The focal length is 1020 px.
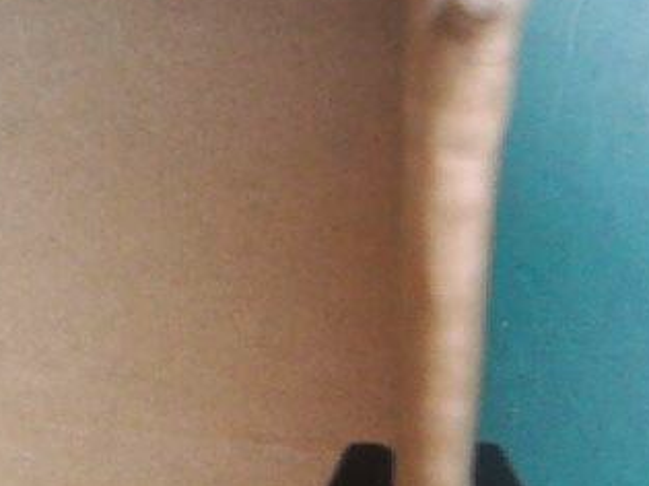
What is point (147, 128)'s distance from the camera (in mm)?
169

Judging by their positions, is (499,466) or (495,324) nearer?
(499,466)

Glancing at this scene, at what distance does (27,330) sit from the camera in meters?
0.182

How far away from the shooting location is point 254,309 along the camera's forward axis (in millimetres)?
175

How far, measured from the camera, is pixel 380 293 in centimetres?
17.1

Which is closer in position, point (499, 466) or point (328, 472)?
point (499, 466)

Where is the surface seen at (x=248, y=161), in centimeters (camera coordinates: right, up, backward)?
(-1.2, 1.3, -16.8)

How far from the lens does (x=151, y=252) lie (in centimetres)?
17.5

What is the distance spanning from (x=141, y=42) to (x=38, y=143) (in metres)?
0.025

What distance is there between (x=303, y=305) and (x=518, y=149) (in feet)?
0.146

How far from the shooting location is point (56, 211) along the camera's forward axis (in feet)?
0.575

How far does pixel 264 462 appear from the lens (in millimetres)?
182

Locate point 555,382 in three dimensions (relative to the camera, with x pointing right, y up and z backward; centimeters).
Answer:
(4.0, -2.4, -17.3)

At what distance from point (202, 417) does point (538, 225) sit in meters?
0.067

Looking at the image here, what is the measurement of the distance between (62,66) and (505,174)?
73mm

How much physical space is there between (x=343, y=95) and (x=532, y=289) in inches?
1.79

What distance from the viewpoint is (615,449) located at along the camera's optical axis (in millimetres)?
175

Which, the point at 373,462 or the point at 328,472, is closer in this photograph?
the point at 373,462

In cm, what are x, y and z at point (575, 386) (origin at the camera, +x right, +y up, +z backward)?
(4.3, -2.5, -17.3)

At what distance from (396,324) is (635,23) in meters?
0.062

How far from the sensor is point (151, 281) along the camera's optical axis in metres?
0.176
